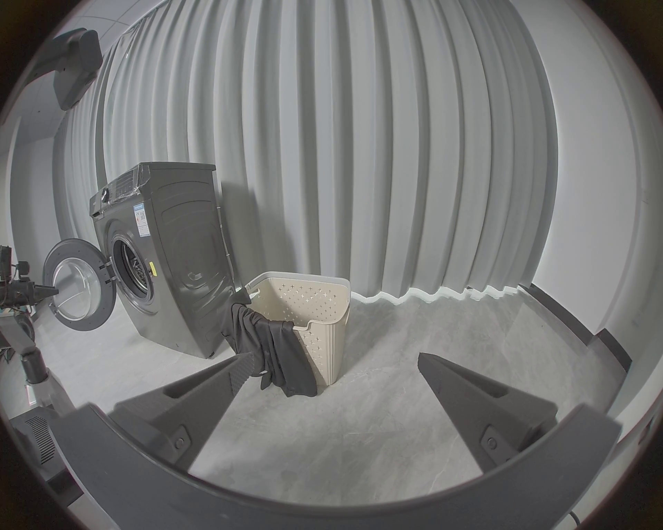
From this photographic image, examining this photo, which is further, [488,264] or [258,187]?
[488,264]

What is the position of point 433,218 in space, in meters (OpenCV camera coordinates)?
(0.595, -0.271, 0.952)

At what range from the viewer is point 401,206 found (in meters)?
0.920

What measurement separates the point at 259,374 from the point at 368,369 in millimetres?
432

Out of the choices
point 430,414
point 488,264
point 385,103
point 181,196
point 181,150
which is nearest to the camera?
point 430,414

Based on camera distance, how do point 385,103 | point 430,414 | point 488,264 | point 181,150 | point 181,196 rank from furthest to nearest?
point 488,264
point 181,150
point 385,103
point 181,196
point 430,414

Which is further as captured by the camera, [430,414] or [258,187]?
[258,187]

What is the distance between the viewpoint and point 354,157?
0.863 metres

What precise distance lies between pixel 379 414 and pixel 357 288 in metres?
0.744

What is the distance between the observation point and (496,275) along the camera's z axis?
1.041m

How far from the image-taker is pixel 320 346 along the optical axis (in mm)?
509

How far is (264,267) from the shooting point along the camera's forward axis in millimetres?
1075

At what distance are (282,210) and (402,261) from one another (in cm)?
77.0

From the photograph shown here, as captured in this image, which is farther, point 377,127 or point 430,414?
point 377,127

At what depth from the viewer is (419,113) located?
0.674m

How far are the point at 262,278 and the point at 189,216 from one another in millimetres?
403

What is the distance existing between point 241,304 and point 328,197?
67.2 cm

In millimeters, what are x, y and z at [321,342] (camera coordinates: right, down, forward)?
(-30, 228, 500)

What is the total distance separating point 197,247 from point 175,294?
0.219 meters

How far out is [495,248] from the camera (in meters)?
0.941

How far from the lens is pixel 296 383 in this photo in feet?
1.778

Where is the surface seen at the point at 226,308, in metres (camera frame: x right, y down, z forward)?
(-0.333, 0.140, 0.511)

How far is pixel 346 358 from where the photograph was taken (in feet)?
2.417
